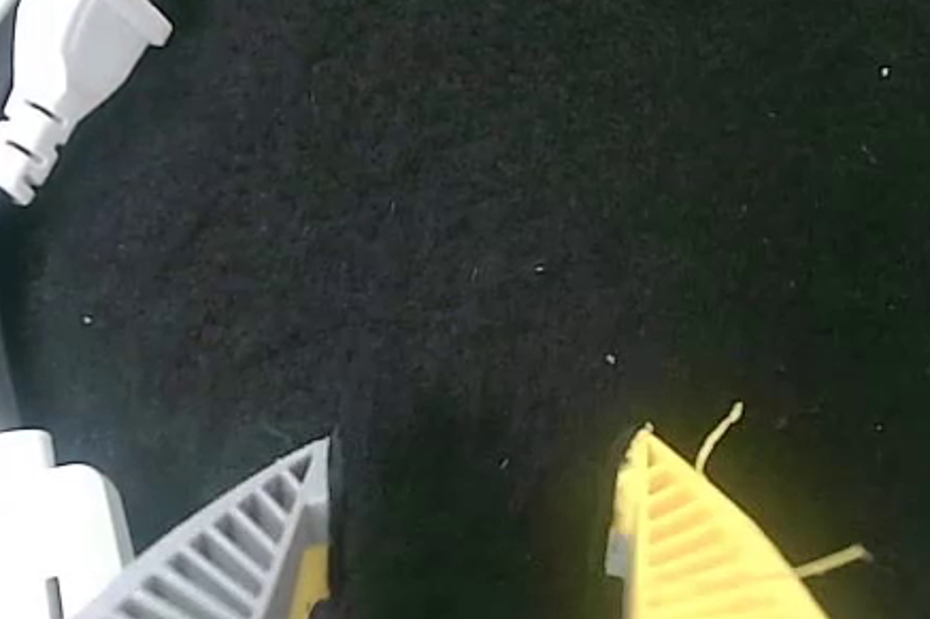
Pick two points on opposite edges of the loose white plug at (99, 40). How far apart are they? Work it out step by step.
Real span: about 1.9 cm
Edges: (16, 21), (145, 51)
Apparent span = sqrt((145 - 16)^2 + (51 - 21)^2) = 132 px
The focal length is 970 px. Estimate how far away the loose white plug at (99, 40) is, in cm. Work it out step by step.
Depth = focal length * real span / apparent span = 970 * 1.9 / 132 = 14.0 cm
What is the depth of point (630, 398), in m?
0.156
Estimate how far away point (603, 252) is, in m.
0.162
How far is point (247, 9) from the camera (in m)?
0.168
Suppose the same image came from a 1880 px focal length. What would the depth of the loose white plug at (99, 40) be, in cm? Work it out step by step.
Depth = focal length * real span / apparent span = 1880 * 1.9 / 132 = 27.1 cm
